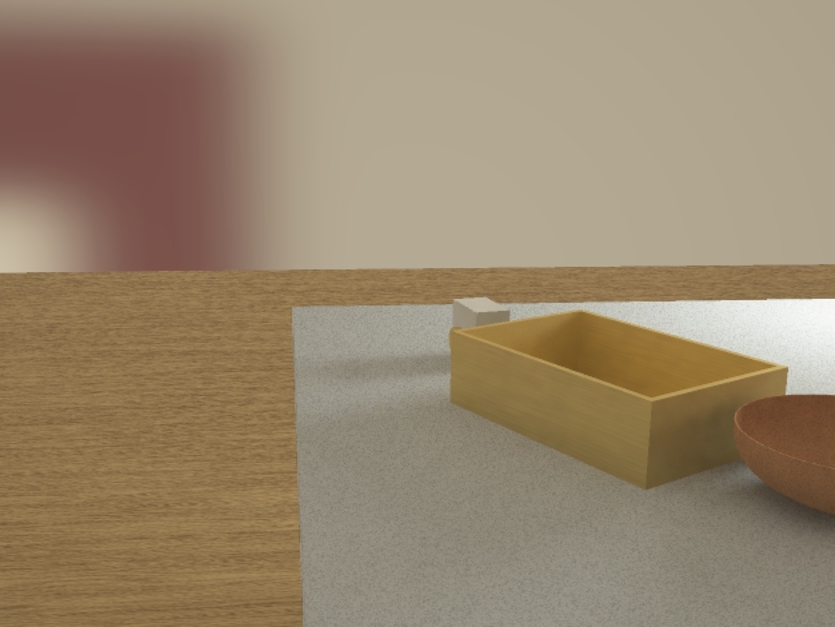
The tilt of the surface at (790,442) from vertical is 51 deg.
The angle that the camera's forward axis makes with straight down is 76 deg.
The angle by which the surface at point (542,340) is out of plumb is 0 deg.
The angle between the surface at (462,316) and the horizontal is 90 deg.
